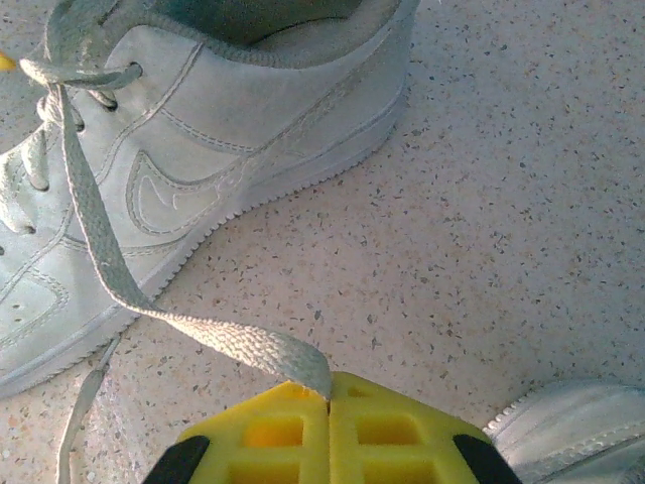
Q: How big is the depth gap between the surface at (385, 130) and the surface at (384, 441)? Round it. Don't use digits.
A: Fourteen centimetres.
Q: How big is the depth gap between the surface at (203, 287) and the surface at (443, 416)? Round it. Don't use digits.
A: Thirteen centimetres.
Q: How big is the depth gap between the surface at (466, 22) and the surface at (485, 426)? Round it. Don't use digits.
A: Six centimetres.
